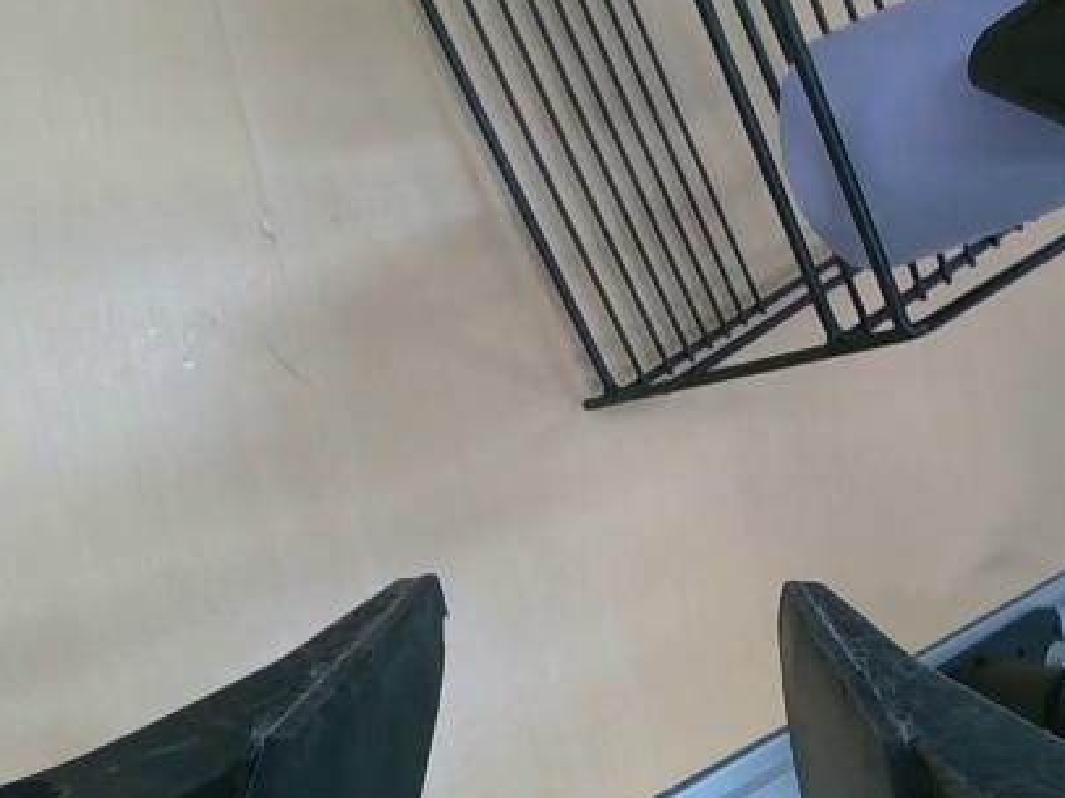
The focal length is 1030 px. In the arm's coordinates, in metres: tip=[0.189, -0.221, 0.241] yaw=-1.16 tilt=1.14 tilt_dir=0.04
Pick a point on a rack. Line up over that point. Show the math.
Rack: at (618, 74)
Going straight down, the gripper lands at: (190, 610)
Error right in the image ≈ 0.167 m
Error up in the image ≈ 0.238 m
Image right, in the arm's axes = (cos(yaw), sin(yaw)) = (cos(-1.16), sin(-1.16)) = (0.399, -0.917)
Image up, in the arm's axes = (-sin(yaw), cos(yaw)) = (0.917, 0.399)
Move = error right × image right + error up × image up = 0.167 × (0.399, -0.917) + 0.238 × (0.917, 0.399) = (0.285, -0.058) m
Target = tip + move = (0.189, -0.221) + (0.285, -0.058) = (0.474, -0.279) m
Length of the move = √(0.285² + (-0.058)²) = 0.291 m
Lined up already (within 0.02 m)? 0.291 ≥ 0.02, so no
